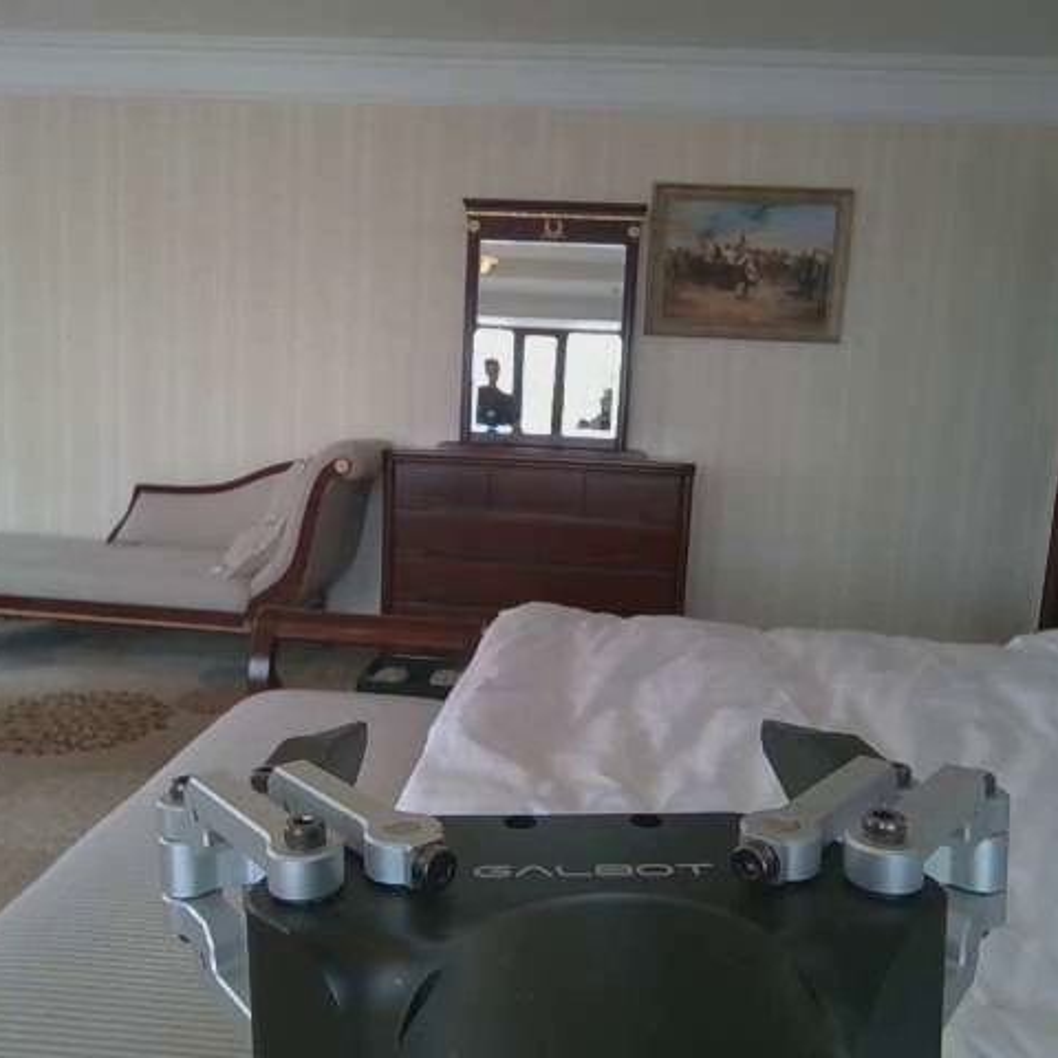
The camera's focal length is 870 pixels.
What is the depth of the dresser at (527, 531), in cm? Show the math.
Real size ≈ 111.1 cm
Edge pixels: (386, 528), (685, 535)
Apparent size = √((685 − 386)² + (535 − 528)²) = 299 px
Depth = focal length × real size / apparent size = 870 × 111.1 / 299 = 323.3 cm
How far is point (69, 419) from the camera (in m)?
3.71
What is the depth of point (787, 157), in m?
3.46
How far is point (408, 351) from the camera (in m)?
3.63
